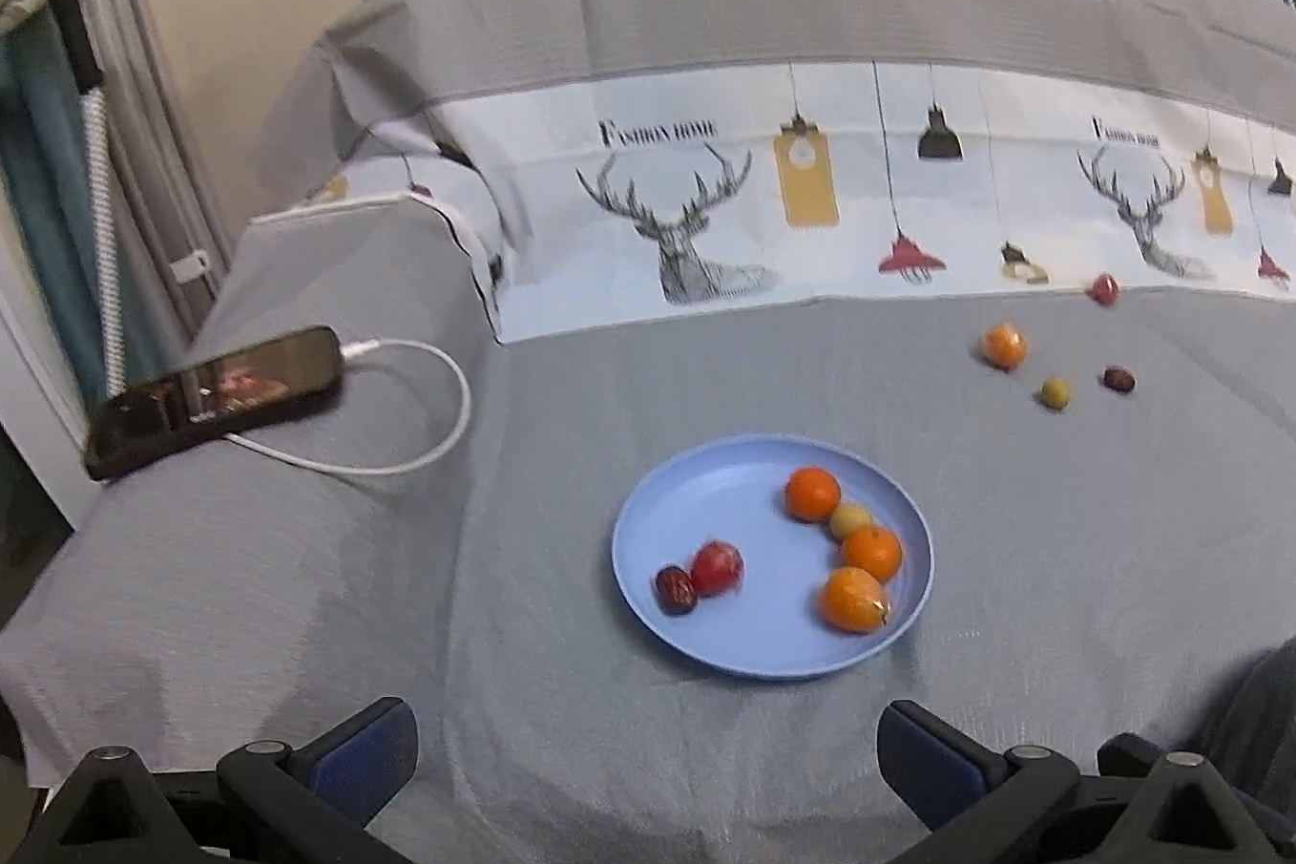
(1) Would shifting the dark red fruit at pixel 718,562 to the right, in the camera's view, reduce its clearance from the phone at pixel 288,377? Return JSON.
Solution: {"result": "no"}
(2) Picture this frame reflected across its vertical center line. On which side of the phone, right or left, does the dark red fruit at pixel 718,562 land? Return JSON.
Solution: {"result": "left"}
